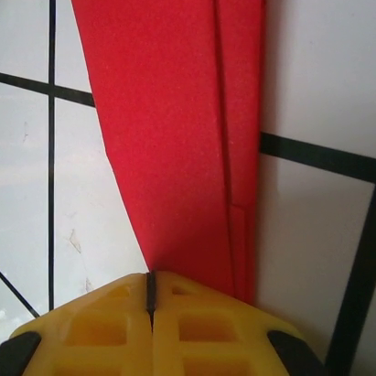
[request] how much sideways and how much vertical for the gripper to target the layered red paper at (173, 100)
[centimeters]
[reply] Right 0.4 cm; up 4.9 cm.
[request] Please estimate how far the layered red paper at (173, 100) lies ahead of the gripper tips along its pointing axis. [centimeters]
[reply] Approximately 0.7 cm.
